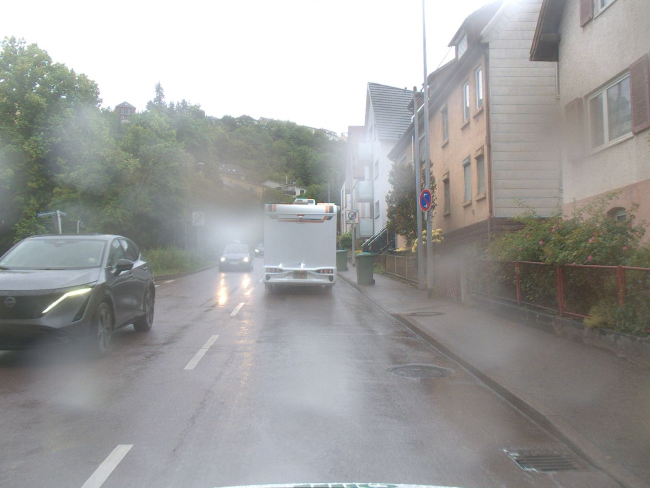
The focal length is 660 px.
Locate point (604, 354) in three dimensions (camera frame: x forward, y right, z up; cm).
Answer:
(805, 339, -128)

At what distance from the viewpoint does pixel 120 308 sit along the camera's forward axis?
365 inches

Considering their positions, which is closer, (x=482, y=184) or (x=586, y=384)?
(x=586, y=384)

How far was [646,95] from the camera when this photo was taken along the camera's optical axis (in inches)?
468

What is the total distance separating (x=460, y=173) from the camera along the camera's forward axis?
24.9 m

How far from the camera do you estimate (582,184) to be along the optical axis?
14644mm

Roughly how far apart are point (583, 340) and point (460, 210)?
16.2 meters

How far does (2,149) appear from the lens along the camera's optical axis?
36901mm

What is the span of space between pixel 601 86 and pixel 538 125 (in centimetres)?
722

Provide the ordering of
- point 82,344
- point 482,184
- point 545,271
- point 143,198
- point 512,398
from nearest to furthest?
point 512,398 < point 82,344 < point 545,271 < point 482,184 < point 143,198

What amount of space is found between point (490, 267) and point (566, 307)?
3121 mm

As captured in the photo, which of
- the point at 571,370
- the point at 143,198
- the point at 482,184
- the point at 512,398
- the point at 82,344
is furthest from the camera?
the point at 143,198

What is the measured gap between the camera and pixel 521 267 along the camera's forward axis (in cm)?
1168

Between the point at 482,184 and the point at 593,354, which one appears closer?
the point at 593,354

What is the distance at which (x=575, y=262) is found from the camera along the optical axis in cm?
946

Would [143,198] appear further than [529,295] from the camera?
Yes

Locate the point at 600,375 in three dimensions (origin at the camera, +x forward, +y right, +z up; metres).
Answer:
(7.10, 2.95, -1.34)

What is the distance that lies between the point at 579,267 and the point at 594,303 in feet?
2.10

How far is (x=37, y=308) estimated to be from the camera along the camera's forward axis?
8.39 metres

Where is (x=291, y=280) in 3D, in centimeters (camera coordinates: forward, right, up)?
(1926, -97, -102)

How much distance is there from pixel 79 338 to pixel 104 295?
63cm

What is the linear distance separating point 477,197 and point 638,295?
14965 mm

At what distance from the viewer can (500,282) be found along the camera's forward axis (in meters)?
12.9
